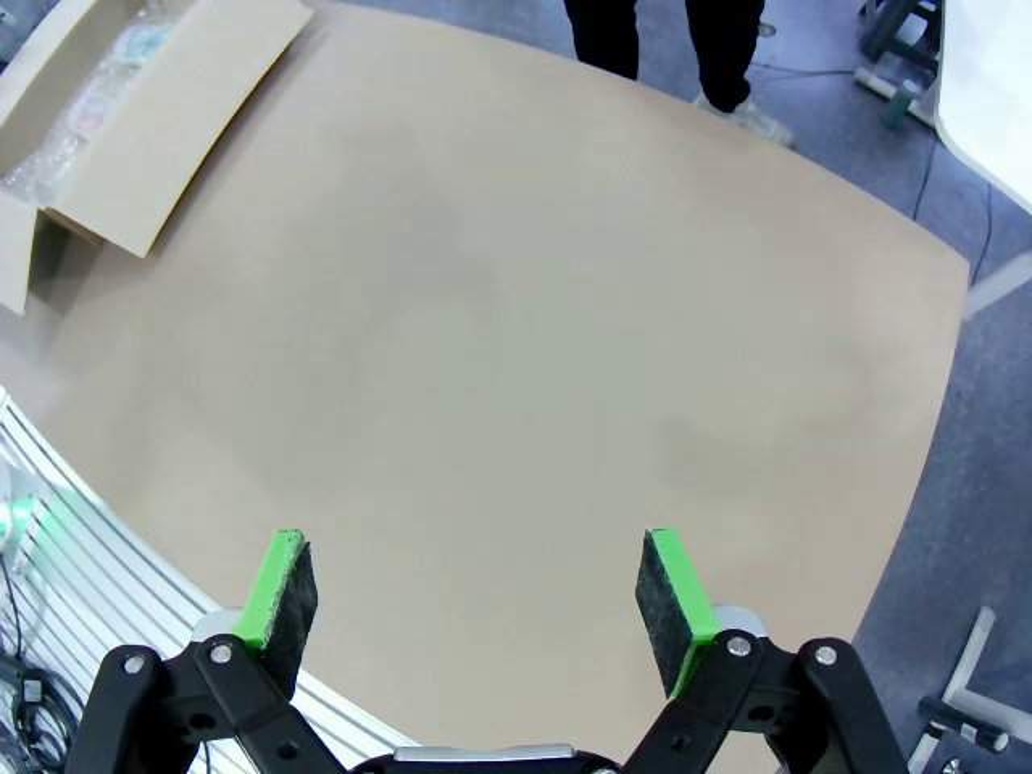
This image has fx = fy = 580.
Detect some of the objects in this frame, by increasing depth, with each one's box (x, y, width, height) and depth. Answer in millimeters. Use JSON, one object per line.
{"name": "open cardboard box", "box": [0, 0, 313, 313], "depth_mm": 446}
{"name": "clear plastic bag", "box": [0, 0, 179, 206], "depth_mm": 562}

